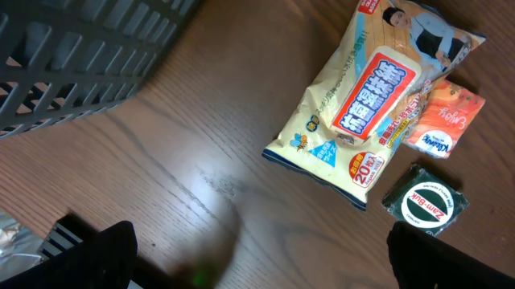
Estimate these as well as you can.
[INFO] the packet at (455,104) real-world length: 8 cm.
